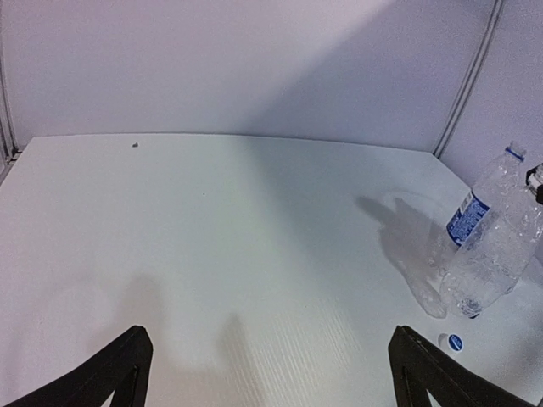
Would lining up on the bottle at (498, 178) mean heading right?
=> yes
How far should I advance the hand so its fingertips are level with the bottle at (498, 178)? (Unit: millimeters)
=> Measured along the approach axis, the fingertips are short of the bottle at (498, 178) by 222 mm.
